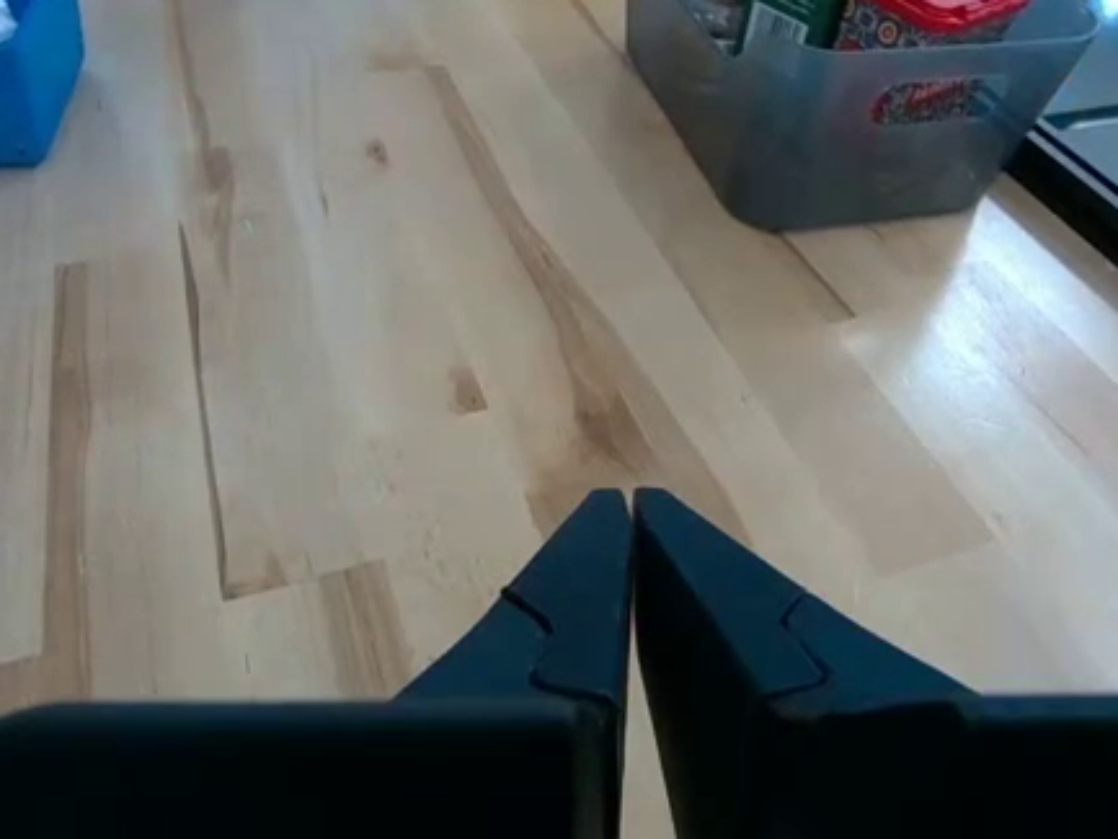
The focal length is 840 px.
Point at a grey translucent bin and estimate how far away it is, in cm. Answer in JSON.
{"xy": [809, 166], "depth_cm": 32.3}
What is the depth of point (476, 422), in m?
0.27
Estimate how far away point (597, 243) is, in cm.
33.6
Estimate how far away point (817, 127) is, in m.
0.31
